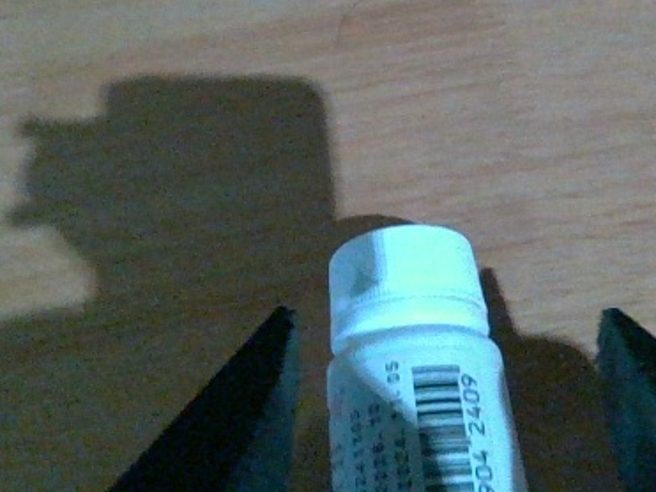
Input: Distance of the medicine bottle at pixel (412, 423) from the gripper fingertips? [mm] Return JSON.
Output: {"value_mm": 13}
